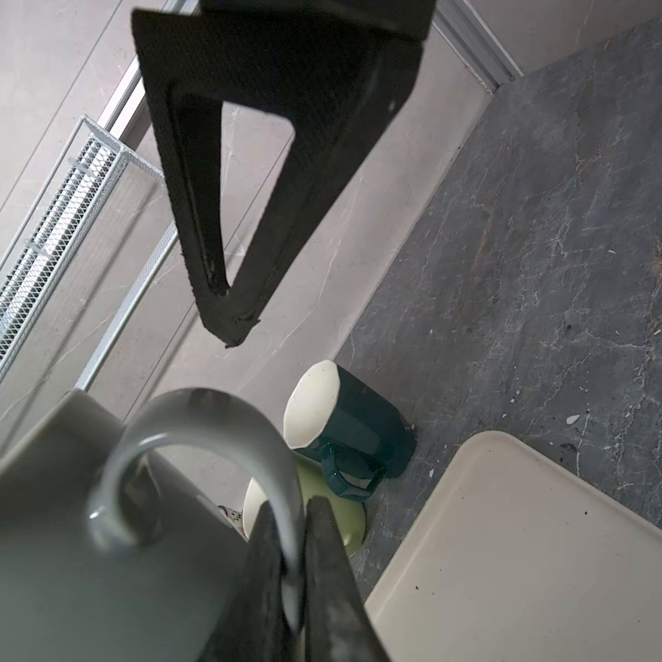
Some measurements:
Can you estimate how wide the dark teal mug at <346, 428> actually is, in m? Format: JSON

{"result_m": 0.083}

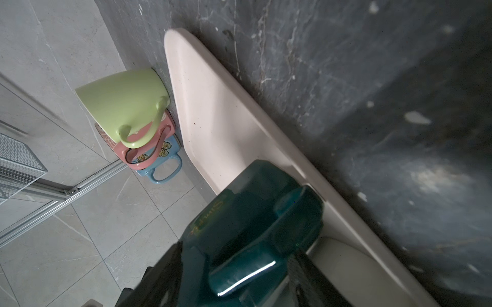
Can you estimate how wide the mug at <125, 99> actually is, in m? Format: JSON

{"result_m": 0.102}

